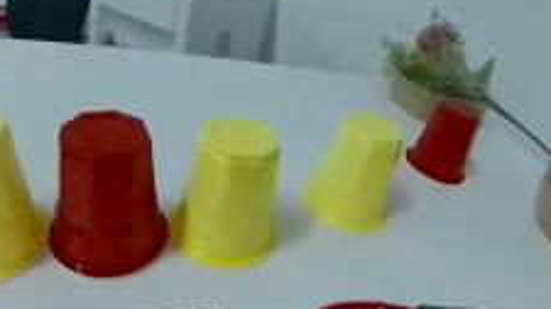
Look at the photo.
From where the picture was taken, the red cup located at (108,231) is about 7.0 inches away.
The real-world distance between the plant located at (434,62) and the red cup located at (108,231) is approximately 19.1 inches.
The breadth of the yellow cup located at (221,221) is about 2.0 inches.
